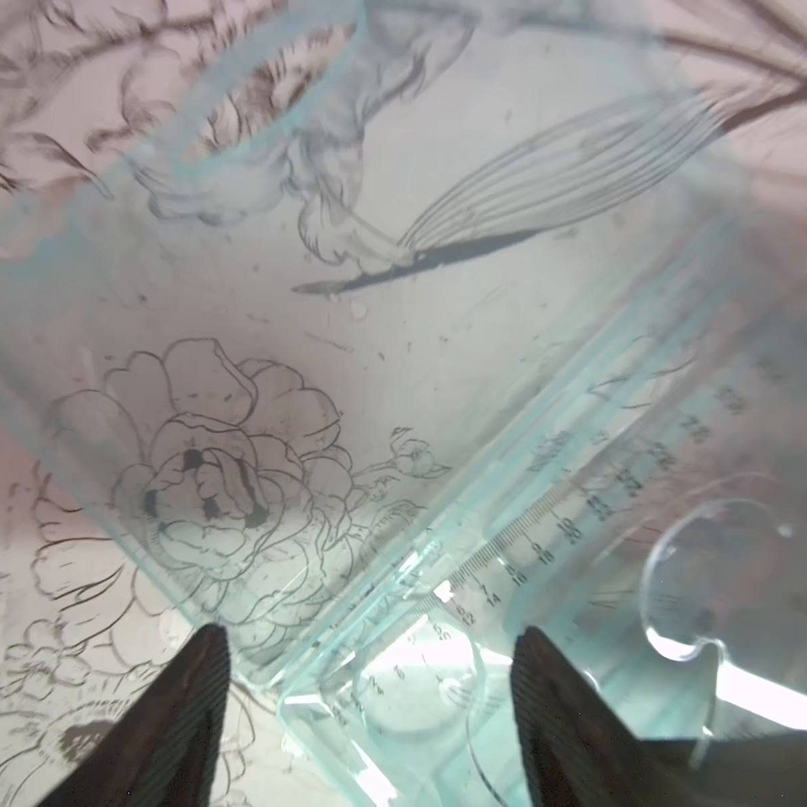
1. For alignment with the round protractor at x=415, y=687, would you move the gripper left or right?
Right.
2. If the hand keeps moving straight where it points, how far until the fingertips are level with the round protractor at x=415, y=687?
4.0 centimetres.
